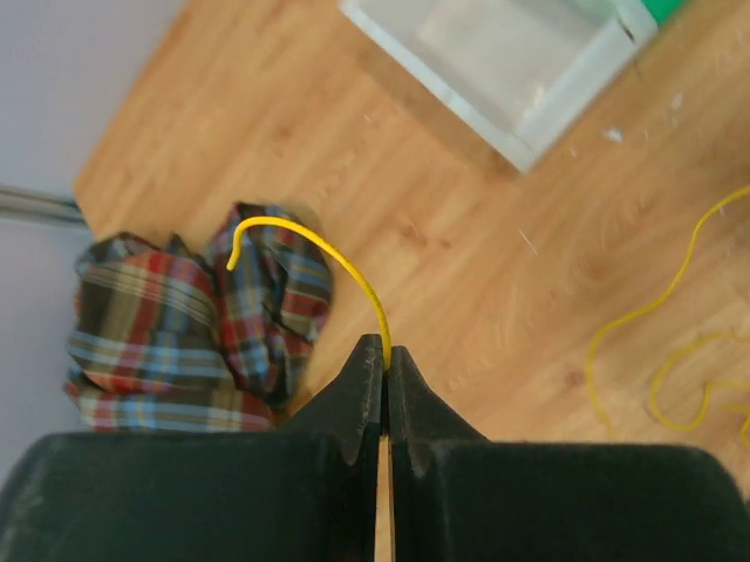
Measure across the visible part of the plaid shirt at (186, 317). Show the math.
Actual span ≈ 21.3 cm
Opposite edges: (77, 316), (324, 319)
Span in pixels = √((324 − 77)² + (319 − 316)²) = 247 px
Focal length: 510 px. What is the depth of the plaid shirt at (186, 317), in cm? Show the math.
Distance = focal length × actual span ÷ span in pixels = 510 × 21.3 ÷ 247 = 44.0 cm
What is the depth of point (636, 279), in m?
0.340
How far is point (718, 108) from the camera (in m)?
0.321
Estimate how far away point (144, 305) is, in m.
0.431
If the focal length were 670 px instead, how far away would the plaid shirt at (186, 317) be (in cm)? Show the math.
Distance = focal length × actual span ÷ span in pixels = 670 × 21.3 ÷ 247 = 57.8 cm
